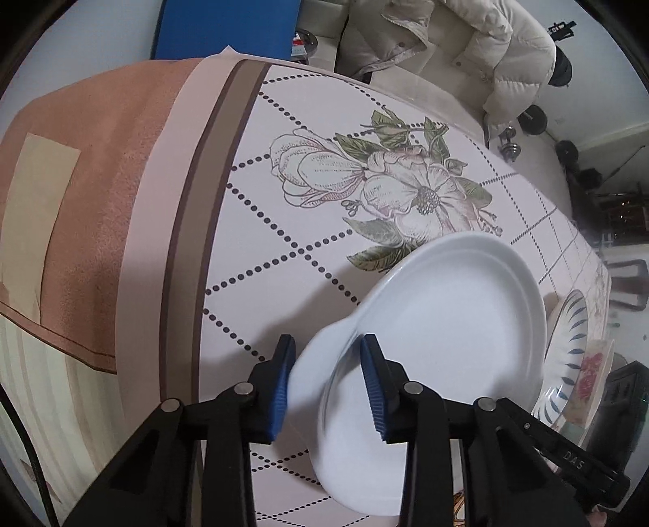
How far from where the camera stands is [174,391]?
0.368 ft

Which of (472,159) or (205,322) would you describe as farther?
(472,159)

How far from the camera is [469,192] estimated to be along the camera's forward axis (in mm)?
164

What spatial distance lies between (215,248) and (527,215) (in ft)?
0.906

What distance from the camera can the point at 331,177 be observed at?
0.448 feet

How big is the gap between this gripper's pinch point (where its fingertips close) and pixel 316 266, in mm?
40

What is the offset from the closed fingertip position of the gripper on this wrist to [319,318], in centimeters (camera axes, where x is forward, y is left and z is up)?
(0.4, 0.4, 1.2)

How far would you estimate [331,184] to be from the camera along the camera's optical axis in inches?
5.37

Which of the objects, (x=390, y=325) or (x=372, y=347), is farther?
(x=390, y=325)

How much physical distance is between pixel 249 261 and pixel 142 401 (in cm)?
11.2

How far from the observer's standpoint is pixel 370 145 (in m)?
0.144

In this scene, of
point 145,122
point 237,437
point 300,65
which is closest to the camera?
point 237,437

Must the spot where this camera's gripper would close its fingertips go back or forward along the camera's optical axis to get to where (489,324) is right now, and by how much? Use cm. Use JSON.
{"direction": "forward", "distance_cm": 3.0}

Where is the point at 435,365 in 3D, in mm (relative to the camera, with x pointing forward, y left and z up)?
(150, -74, -61)

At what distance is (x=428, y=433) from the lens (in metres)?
0.055

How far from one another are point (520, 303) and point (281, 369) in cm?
18.8

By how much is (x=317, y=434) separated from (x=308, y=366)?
1.49 inches

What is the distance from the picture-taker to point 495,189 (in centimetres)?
17.3

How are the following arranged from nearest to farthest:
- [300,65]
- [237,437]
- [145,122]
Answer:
[237,437] < [145,122] < [300,65]

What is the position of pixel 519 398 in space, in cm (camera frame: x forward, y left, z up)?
(15.4, -17.5, -11.2)

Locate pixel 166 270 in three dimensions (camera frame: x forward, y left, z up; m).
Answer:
(0.114, 0.085, 0.002)

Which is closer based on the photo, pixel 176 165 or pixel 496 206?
pixel 176 165

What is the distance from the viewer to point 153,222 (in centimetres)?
11.1

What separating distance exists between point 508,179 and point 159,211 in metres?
0.282

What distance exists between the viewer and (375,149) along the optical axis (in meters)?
0.144

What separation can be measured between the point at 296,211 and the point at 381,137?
0.080 meters

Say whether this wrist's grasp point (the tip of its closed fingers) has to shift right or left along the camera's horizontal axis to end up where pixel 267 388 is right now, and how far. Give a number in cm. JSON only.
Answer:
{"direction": "left", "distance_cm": 2.0}
